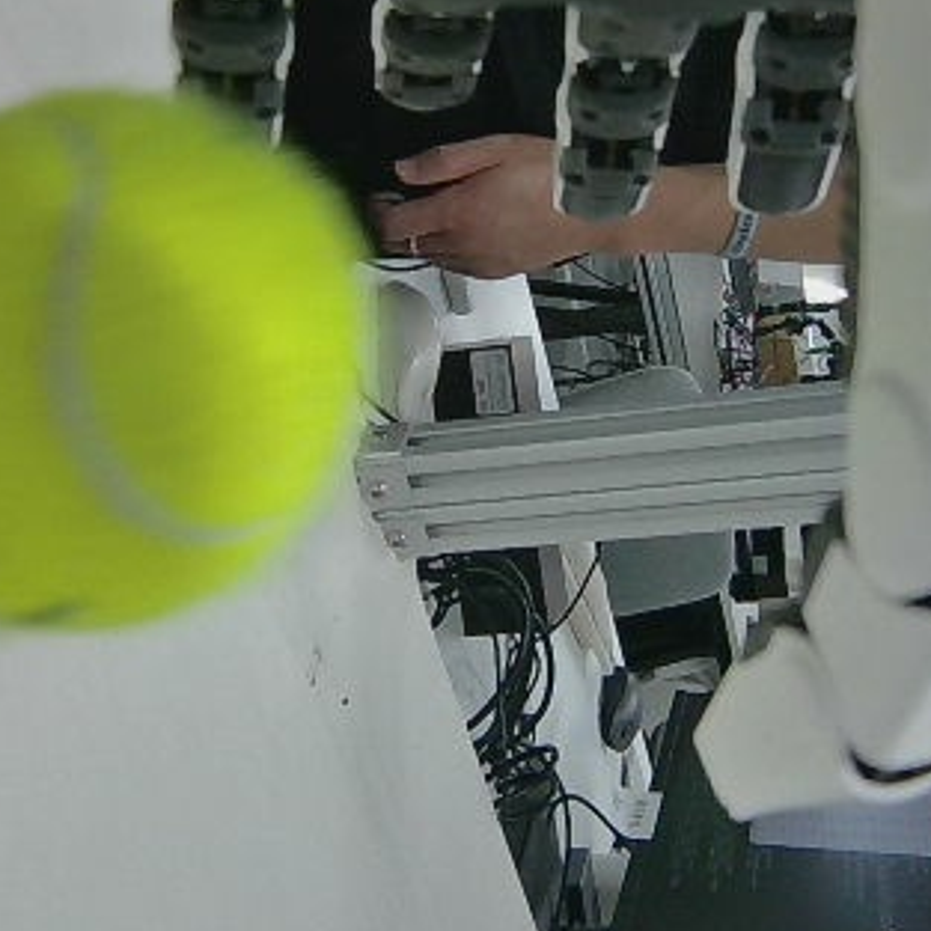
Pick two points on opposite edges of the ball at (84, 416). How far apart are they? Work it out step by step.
Real size ≈ 4.9 cm
Endpoints: (84, 93), (84, 626)
Size in pixels = 626 − 93 = 533 px
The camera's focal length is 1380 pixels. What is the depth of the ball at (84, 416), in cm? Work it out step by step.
Distance = focal length × real size ÷ size in pixels = 1380 × 4.9 ÷ 533 = 12.7 cm
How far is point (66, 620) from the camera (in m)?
0.128
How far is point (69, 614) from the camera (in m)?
0.127
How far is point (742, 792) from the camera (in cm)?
13.0
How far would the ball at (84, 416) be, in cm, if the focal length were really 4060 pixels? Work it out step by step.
Distance = focal length × real size ÷ size in pixels = 4060 × 4.9 ÷ 533 = 37.3 cm
